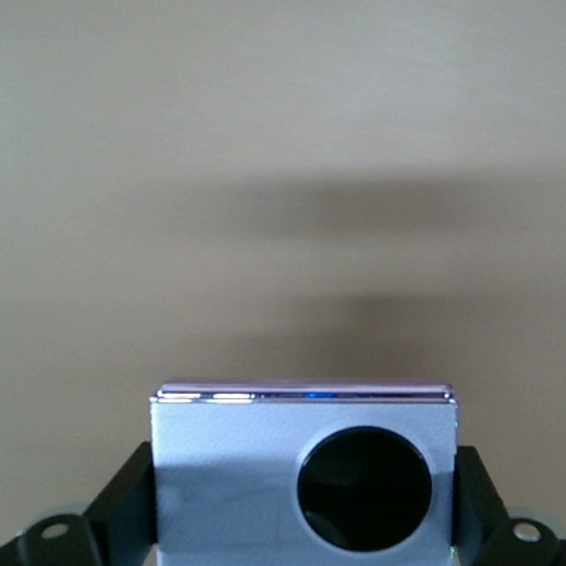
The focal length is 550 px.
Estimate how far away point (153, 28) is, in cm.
26.6
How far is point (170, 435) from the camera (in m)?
0.130
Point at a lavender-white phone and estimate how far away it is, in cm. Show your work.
Position in the image: (304, 482)
Opposite edges: (157, 484), (452, 484)
Span in the image = 452 - 157 = 295 px
Real span ≈ 7.1 cm
Depth = focal length * real span / span in the image = 550 * 7.1 / 295 = 13.2 cm
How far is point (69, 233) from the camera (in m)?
0.293
